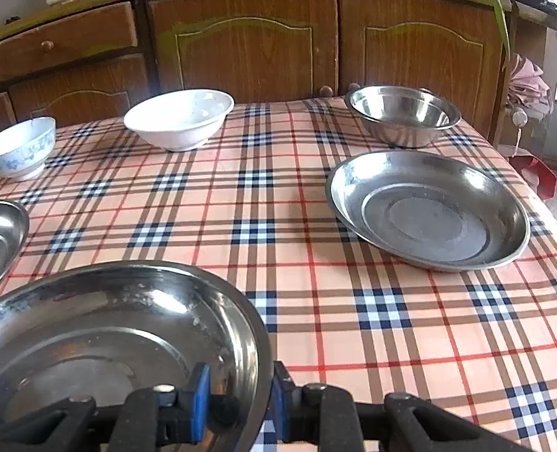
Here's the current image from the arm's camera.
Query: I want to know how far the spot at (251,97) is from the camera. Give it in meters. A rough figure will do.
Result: 0.79 m.
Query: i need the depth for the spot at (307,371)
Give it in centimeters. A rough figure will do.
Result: 24 cm.
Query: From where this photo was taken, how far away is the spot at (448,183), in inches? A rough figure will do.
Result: 17 in.
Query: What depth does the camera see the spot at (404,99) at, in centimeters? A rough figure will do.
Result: 57 cm.
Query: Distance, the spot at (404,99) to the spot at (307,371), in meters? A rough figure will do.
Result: 0.48 m.
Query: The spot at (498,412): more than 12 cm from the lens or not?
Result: Yes.
